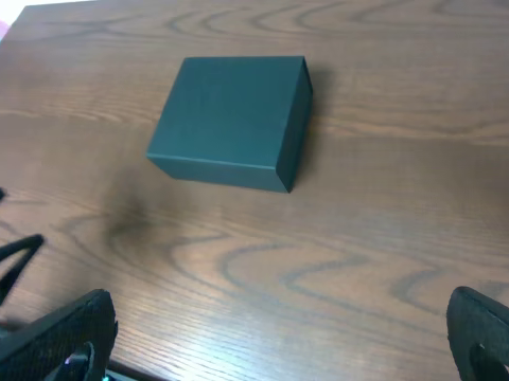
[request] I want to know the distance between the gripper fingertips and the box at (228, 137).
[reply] 0.392 m
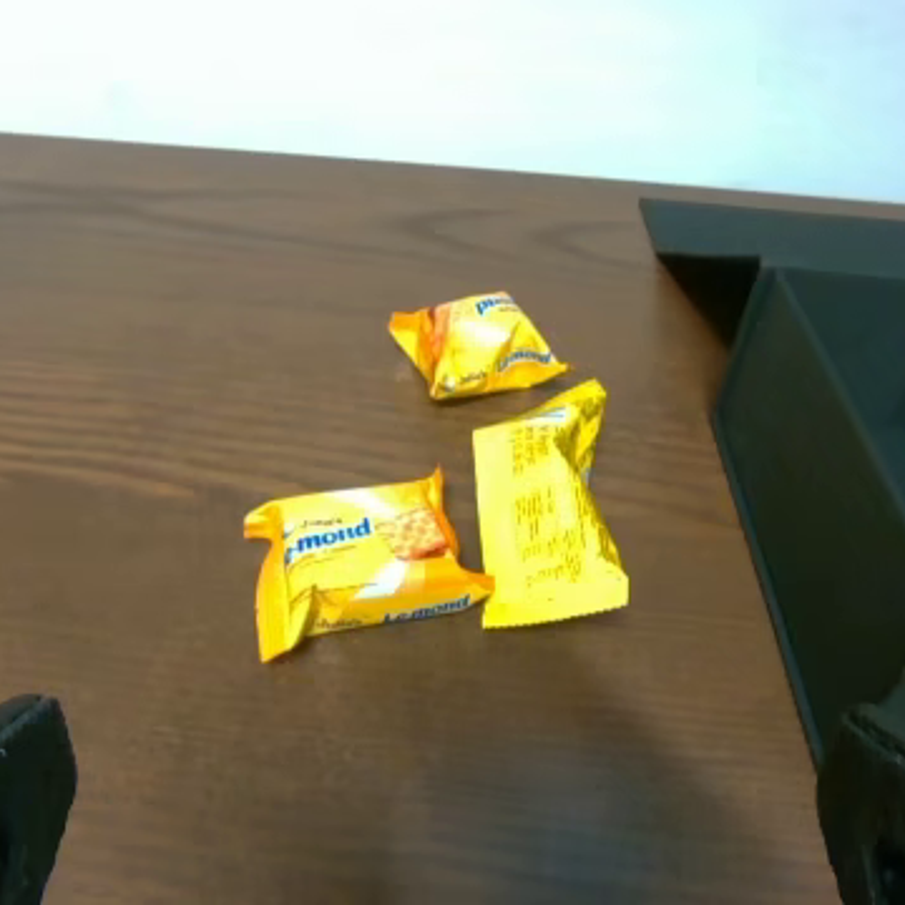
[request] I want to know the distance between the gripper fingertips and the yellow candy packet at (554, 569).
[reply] 0.188 m
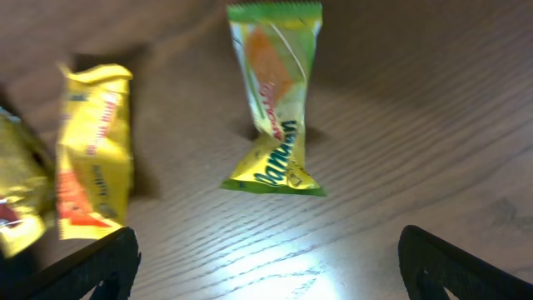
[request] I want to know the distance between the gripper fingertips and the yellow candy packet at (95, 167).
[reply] 0.134 m
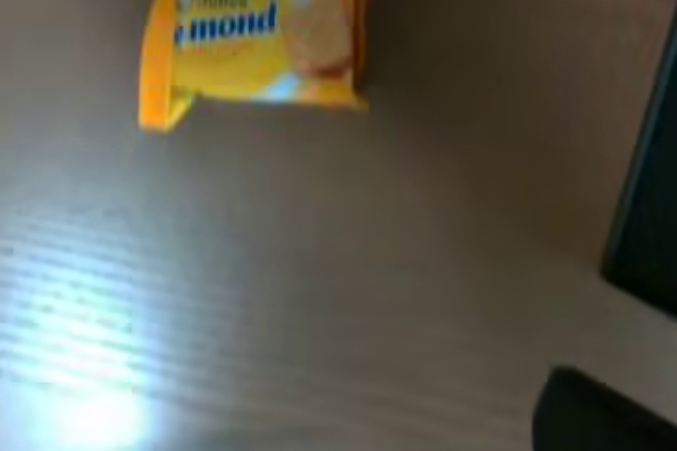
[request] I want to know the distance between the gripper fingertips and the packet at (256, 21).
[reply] 0.121 m
